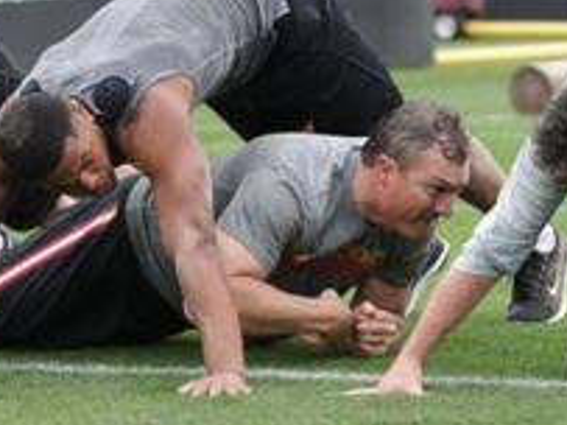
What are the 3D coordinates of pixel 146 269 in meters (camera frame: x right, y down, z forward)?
(-0.42, 0.17, 20.95)

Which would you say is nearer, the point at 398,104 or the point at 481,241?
the point at 481,241

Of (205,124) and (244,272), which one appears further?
(205,124)

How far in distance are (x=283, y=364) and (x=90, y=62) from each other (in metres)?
1.71

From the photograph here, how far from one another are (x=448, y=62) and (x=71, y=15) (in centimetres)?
700

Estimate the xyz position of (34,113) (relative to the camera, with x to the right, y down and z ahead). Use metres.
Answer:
(-0.67, -0.27, 18.50)

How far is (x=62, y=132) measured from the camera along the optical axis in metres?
18.4

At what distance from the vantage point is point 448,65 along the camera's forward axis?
53279mm

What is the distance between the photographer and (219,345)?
62.1 feet

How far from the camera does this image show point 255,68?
70.5ft

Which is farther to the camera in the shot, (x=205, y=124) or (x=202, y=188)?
(x=205, y=124)

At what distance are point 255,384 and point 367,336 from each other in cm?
121

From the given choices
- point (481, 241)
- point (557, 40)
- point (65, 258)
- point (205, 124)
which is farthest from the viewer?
point (557, 40)

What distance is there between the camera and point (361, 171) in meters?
19.9

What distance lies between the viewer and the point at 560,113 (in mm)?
17124

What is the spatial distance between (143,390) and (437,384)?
0.85 m

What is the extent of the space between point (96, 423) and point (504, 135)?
2087 centimetres

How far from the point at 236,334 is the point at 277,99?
3524 millimetres

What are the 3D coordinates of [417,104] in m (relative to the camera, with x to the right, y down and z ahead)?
(0.39, -0.31, 20.00)

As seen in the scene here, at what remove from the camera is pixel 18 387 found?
1995cm

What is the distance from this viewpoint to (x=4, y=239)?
22.9 metres

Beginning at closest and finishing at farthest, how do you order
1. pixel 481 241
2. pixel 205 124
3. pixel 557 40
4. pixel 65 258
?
pixel 481 241, pixel 65 258, pixel 205 124, pixel 557 40

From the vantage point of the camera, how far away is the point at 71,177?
18672 millimetres
